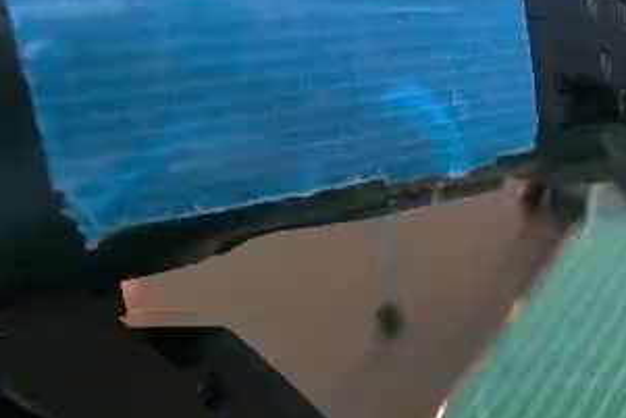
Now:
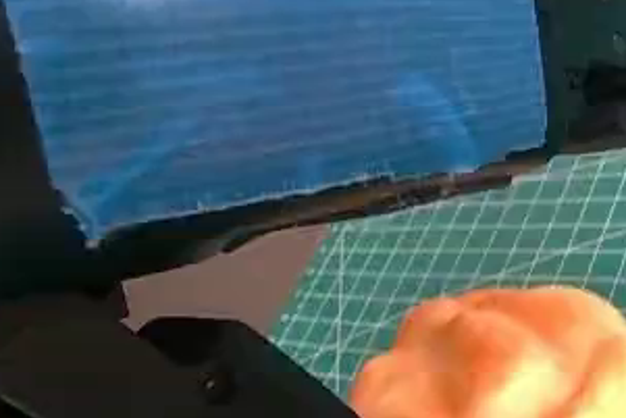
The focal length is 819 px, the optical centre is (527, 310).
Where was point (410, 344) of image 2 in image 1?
out of view
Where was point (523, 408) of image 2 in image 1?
out of view
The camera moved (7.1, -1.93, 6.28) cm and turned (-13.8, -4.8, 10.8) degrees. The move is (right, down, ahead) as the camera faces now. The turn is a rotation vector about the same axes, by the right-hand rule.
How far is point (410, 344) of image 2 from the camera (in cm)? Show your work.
Same point in image 1: out of view, so can't triangulate
Depth by eye ≈ 17.5 cm
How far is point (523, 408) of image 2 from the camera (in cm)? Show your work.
Same point in image 1: out of view, so can't triangulate
Depth by eye ≈ 15.3 cm
